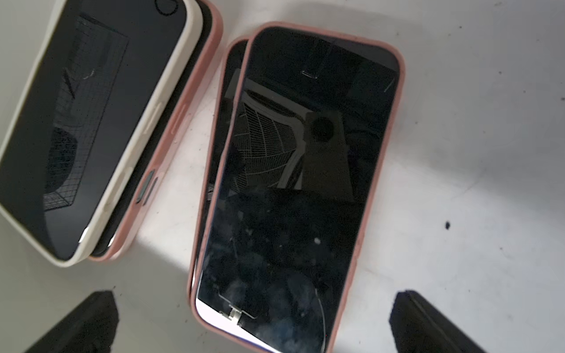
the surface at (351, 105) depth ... 132 mm
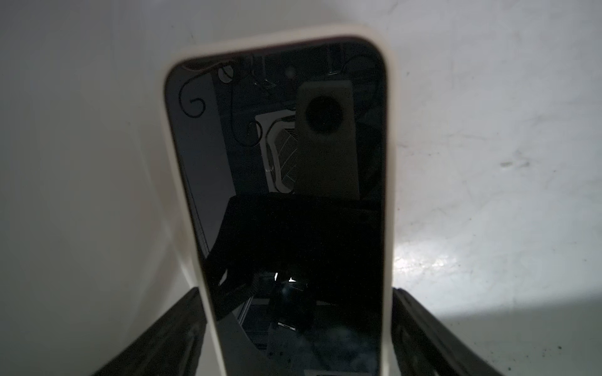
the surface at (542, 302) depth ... 109 mm
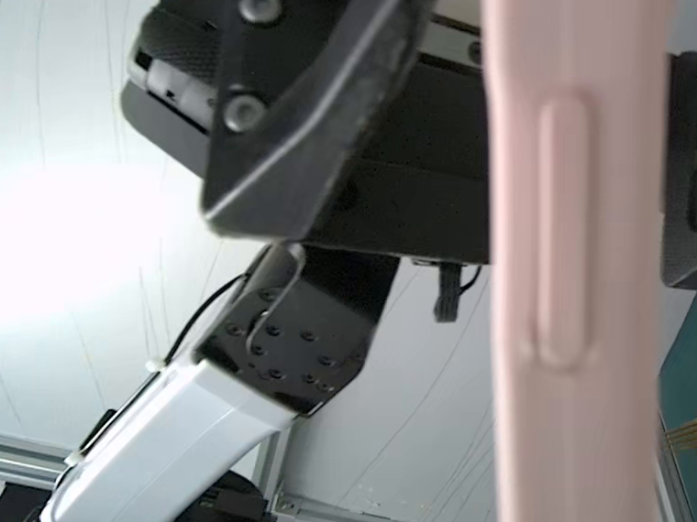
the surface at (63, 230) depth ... 768 mm
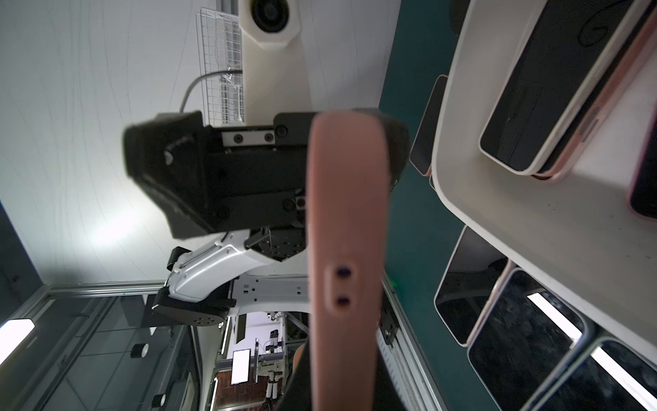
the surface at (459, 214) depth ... 241 mm
